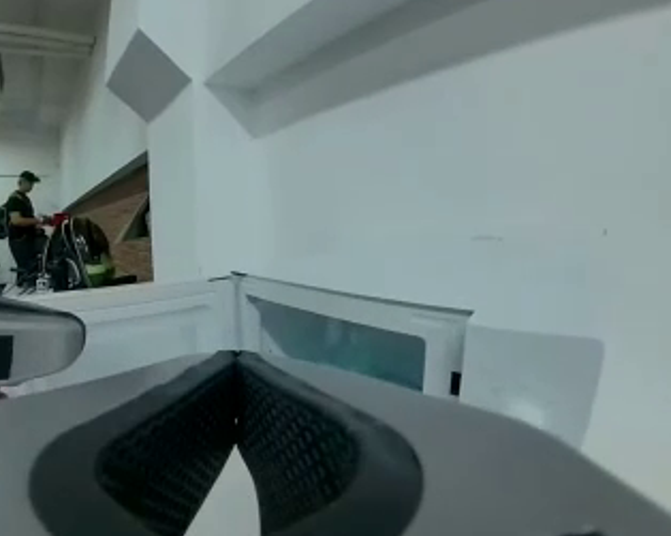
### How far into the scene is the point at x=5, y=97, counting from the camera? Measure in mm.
About 2381 mm.

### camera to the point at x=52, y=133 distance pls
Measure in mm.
About 3691 mm.

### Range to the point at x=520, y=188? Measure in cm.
About 47.2 cm.

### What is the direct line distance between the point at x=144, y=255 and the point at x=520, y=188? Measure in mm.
About 1702 mm.

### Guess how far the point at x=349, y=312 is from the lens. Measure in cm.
About 35.3 cm.

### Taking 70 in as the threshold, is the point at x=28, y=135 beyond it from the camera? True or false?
True.

